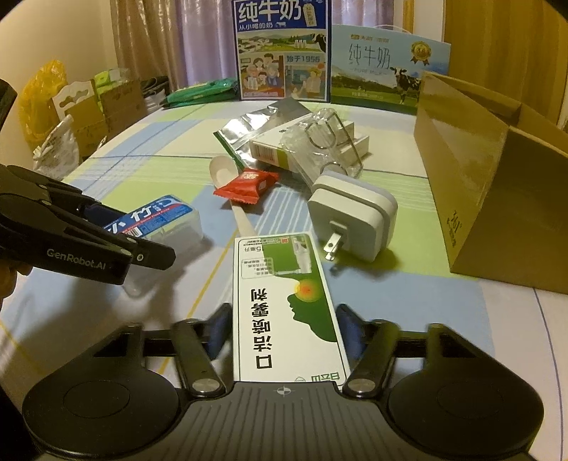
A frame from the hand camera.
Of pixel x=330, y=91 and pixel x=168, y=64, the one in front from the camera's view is pixel x=330, y=91.
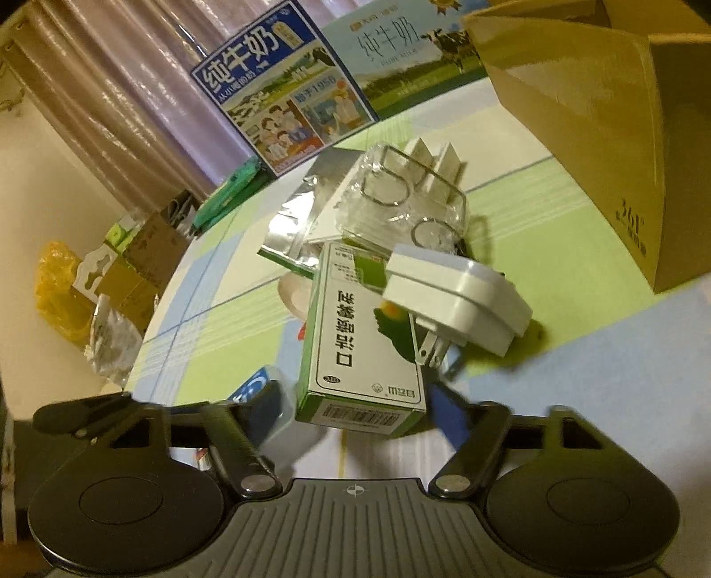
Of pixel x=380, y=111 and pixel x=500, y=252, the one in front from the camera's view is pixel x=500, y=252.
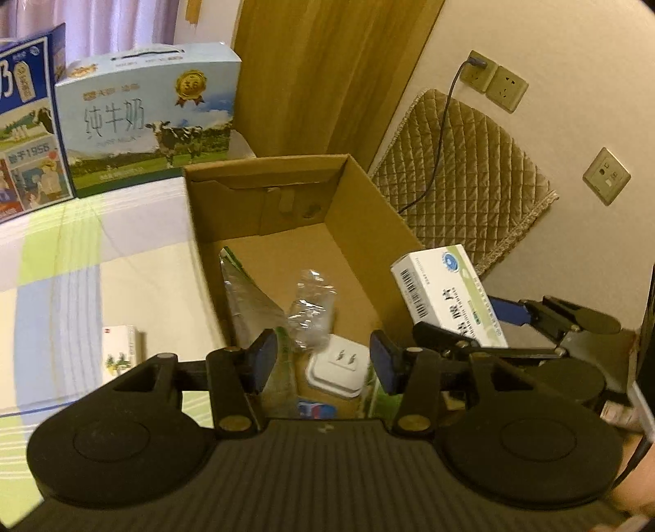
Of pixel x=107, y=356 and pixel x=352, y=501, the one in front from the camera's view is pixel x=352, y=501.
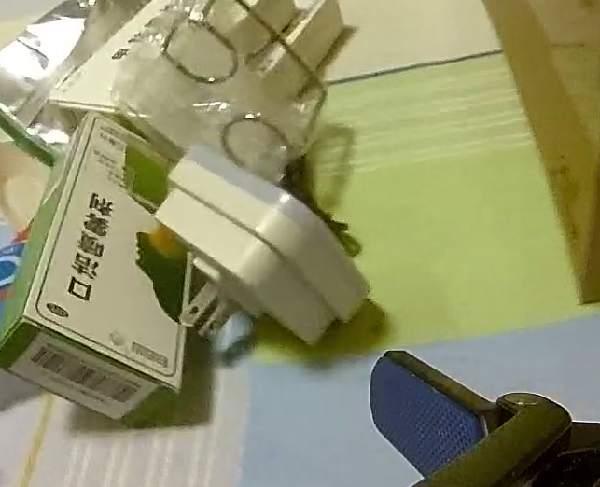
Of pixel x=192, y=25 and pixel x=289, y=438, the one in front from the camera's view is pixel x=289, y=438.
